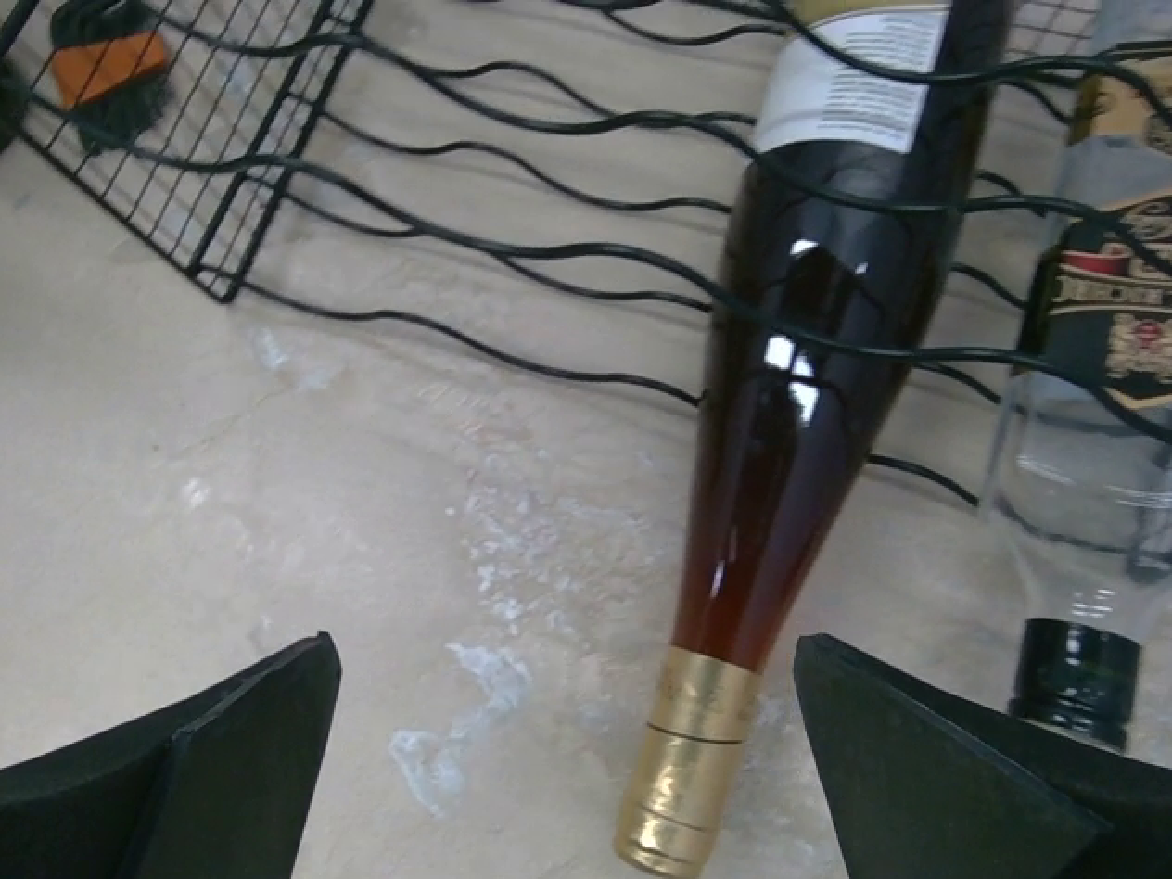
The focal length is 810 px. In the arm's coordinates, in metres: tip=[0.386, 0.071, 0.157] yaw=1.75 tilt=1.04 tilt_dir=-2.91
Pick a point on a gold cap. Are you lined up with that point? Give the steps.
Gold cap: at (703, 713)
Spot straight below the gripper: (598, 677)
Gap right in the picture ≈ 0.033 m
Gap up in the picture ≈ -0.011 m
Picture right, in the arm's axes = (cos(yaw), sin(yaw)) = (cos(1.75), sin(1.75)) = (-0.178, 0.984)
Picture up, in the arm's axes = (-sin(yaw), cos(yaw)) = (-0.984, -0.178)
Move = gap right × picture right + gap up × picture up = 0.033 × (-0.178, 0.984) + (-0.011) × (-0.984, -0.178) = (0.005, 0.034) m
Target = tip + move = (0.386, 0.071) + (0.005, 0.034) = (0.391, 0.105) m
Distance to move = √(0.005² + 0.034²) = 0.034 m
Lined up (within 0.02 m)? 0.034 ≥ 0.02, so no
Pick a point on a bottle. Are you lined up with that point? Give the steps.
Bottle: at (833, 267)
Spot straight below the gripper: (598, 677)
Gap right in the picture ≈ 0.076 m
Gap up in the picture ≈ 0.116 m
Picture right, in the arm's axes = (cos(yaw), sin(yaw)) = (cos(1.75), sin(1.75)) = (-0.178, 0.984)
Picture up, in the arm's axes = (-sin(yaw), cos(yaw)) = (-0.984, -0.178)
Move = gap right × picture right + gap up × picture up = 0.076 × (-0.178, 0.984) + 0.116 × (-0.984, -0.178) = (-0.128, 0.054) m
Target = tip + move = (0.386, 0.071) + (-0.128, 0.054) = (0.258, 0.125) m
Distance to move = √((-0.128)² + 0.054²) = 0.139 m
Lined up (within 0.02 m)? 0.139 ≥ 0.02, so no
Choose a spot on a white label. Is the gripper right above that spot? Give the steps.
White label: at (839, 102)
Spot straight below the gripper: (598, 677)
Gap right in the picture ≈ 0.080 m
Gap up in the picture ≈ 0.167 m
Picture right, in the arm's axes = (cos(yaw), sin(yaw)) = (cos(1.75), sin(1.75)) = (-0.178, 0.984)
Picture up, in the arm's axes = (-sin(yaw), cos(yaw)) = (-0.984, -0.178)
Move = gap right × picture right + gap up × picture up = 0.080 × (-0.178, 0.984) + 0.167 × (-0.984, -0.178) = (-0.179, 0.049) m
Target = tip + move = (0.386, 0.071) + (-0.179, 0.049) = (0.207, 0.120) m
Distance to move = √((-0.179)² + 0.049²) = 0.186 m
Lined up (within 0.02 m)? 0.186 ≥ 0.02, so no
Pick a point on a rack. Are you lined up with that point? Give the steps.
Rack: at (249, 167)
Spot straight below the gripper: (598, 677)
Gap right in the picture ≈ -0.146 m
Gap up in the picture ≈ 0.211 m
Picture right, in the arm's axes = (cos(yaw), sin(yaw)) = (cos(1.75), sin(1.75)) = (-0.178, 0.984)
Picture up, in the arm's axes = (-sin(yaw), cos(yaw)) = (-0.984, -0.178)
Move = gap right × picture right + gap up × picture up = -0.146 × (-0.178, 0.984) + 0.211 × (-0.984, -0.178) = (-0.182, -0.181) m
Target = tip + move = (0.386, 0.071) + (-0.182, -0.181) = (0.204, -0.110) m
Distance to move = √((-0.182)² + (-0.181)²) = 0.257 m
Lined up (within 0.02 m)? 0.257 ≥ 0.02, so no
